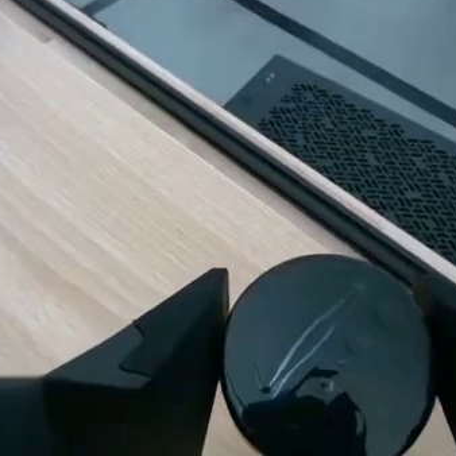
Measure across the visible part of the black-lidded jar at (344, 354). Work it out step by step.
Physical span ≈ 3.9 cm
Edges: (224, 354), (431, 354)
Span in the image = 431 - 224 = 207 px
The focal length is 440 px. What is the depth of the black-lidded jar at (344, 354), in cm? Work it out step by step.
Depth = focal length × physical span / span in the image = 440 × 3.9 / 207 = 8.3 cm
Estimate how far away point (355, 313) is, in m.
0.085
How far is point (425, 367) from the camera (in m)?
0.081
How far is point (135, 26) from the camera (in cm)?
162.5
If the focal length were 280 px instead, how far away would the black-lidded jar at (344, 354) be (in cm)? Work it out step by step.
Depth = focal length × physical span / span in the image = 280 × 3.9 / 207 = 5.3 cm
